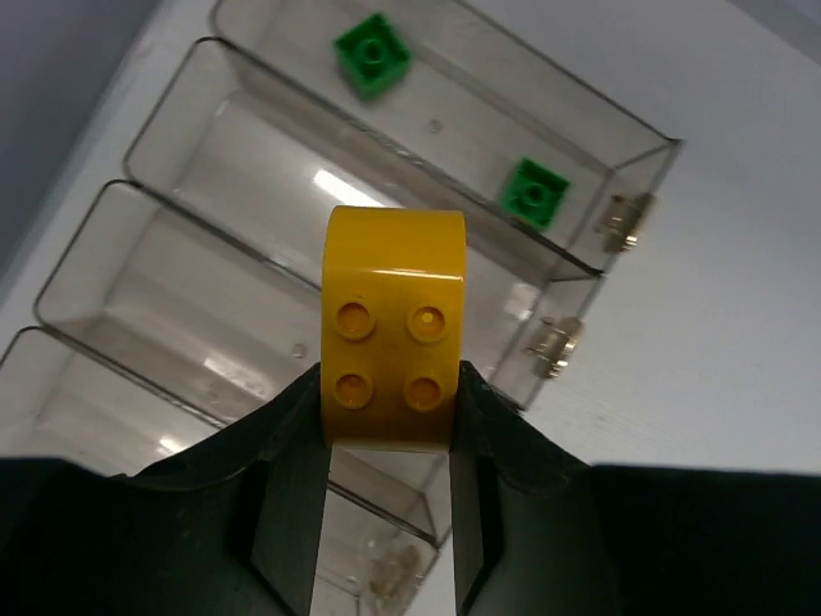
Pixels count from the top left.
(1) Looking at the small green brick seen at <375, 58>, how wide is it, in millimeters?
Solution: 39 millimeters
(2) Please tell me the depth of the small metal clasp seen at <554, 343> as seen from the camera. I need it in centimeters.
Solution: 29.7 centimeters
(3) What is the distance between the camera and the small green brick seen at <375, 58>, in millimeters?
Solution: 298 millimeters
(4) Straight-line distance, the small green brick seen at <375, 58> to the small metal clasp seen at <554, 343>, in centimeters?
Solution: 20.1 centimeters
